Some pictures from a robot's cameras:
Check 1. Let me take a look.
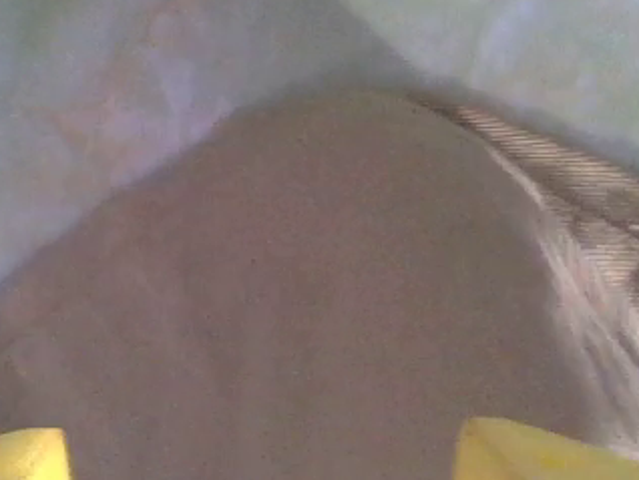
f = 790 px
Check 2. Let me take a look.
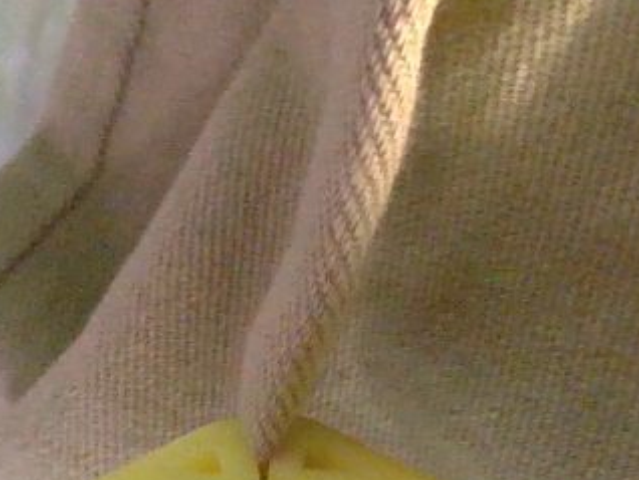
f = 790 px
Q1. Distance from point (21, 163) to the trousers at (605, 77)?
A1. 3.7 in

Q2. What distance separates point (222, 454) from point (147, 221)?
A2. 2.2 in

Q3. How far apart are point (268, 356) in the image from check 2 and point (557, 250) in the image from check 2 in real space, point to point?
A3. 1.5 in

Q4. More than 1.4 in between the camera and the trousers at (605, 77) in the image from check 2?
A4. yes

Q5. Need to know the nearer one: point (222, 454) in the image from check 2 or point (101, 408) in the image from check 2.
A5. point (222, 454) in the image from check 2

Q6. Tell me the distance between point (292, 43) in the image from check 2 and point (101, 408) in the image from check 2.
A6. 2.2 in

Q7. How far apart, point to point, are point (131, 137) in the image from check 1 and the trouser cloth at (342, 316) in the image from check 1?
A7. 3.1 in

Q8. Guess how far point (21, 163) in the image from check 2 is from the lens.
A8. 5.2 in

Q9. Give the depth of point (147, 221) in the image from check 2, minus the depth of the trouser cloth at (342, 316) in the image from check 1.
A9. -3.5 in

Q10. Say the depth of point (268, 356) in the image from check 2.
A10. 3.6 in

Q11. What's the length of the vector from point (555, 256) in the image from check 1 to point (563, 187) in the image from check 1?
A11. 0.7 in

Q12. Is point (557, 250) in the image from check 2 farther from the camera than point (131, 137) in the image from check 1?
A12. no

